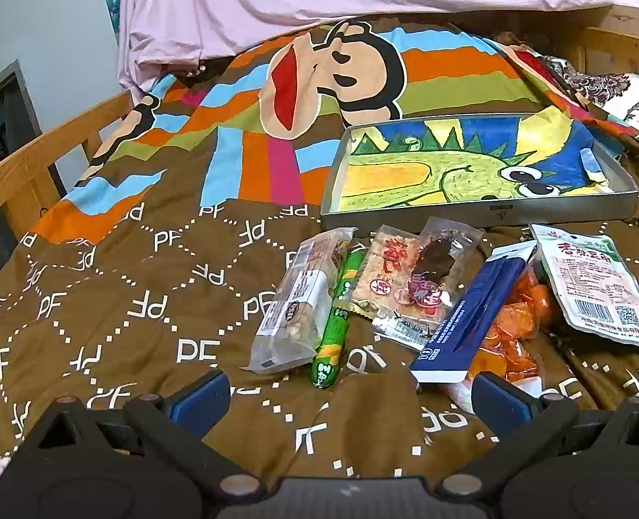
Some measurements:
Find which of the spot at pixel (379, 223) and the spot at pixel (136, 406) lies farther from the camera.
spot at pixel (379, 223)
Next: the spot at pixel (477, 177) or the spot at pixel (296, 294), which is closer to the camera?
spot at pixel (296, 294)
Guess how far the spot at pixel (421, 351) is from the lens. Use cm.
23.5
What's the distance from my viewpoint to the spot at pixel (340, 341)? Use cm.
25.2
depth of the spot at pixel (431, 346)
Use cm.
23.0
